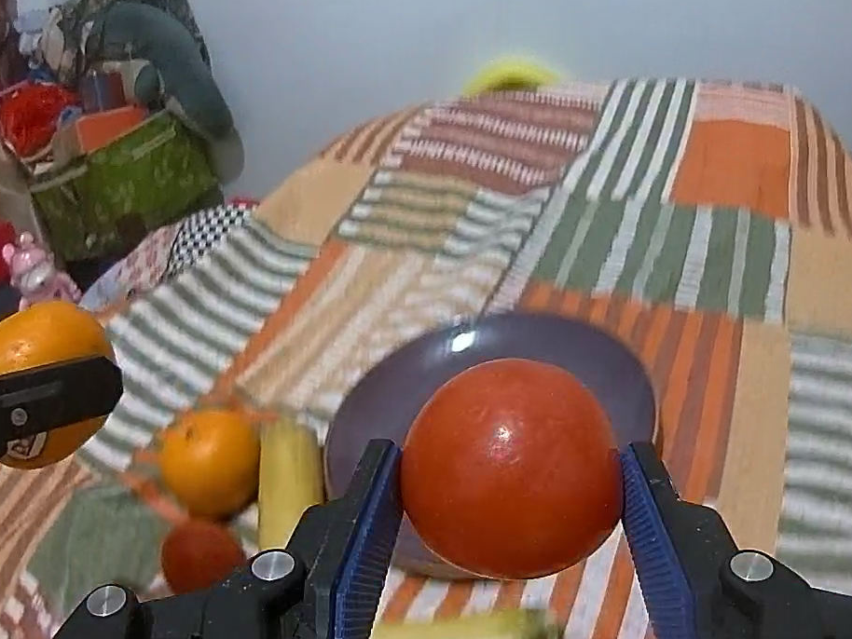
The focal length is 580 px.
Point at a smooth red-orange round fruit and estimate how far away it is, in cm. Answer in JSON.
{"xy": [510, 475], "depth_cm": 9.6}
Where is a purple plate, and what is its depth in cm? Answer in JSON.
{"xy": [380, 408], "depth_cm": 35.1}
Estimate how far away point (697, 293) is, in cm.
42.0
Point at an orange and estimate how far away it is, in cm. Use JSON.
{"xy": [209, 450], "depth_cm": 29.2}
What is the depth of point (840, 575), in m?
0.22
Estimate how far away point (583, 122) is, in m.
0.61
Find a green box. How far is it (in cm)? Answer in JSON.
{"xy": [142, 181], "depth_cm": 130.9}
